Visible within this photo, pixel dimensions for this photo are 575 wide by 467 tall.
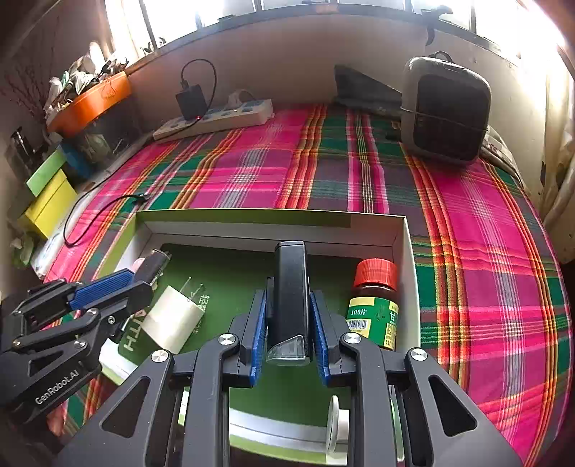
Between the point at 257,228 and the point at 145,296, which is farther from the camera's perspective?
the point at 257,228

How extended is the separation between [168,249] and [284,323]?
0.492 feet

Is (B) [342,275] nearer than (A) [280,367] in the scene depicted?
No

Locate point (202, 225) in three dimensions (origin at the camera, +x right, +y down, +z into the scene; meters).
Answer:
(-0.070, -0.013, 0.178)

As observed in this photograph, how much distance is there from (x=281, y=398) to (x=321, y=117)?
378 millimetres

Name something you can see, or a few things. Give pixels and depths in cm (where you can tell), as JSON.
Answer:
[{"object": "white power strip", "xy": [216, 119], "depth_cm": 33.5}, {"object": "brown glass bottle", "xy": [374, 309]}, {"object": "adapter", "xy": [173, 320], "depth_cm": 12.6}]

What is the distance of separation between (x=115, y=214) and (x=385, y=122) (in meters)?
0.44

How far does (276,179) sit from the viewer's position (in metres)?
0.23

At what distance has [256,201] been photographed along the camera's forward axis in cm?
21.4

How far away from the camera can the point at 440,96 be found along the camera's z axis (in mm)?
158

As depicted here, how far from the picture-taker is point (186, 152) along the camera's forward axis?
319 mm

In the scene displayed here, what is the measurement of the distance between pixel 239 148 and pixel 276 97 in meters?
0.19

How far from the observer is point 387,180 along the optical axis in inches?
8.25

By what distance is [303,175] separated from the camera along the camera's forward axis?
228 millimetres

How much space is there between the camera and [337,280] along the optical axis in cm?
15.0

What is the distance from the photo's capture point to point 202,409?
45mm

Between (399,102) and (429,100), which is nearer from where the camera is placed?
(429,100)

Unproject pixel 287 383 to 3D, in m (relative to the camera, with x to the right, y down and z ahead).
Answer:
(0.001, 0.085, 0.114)
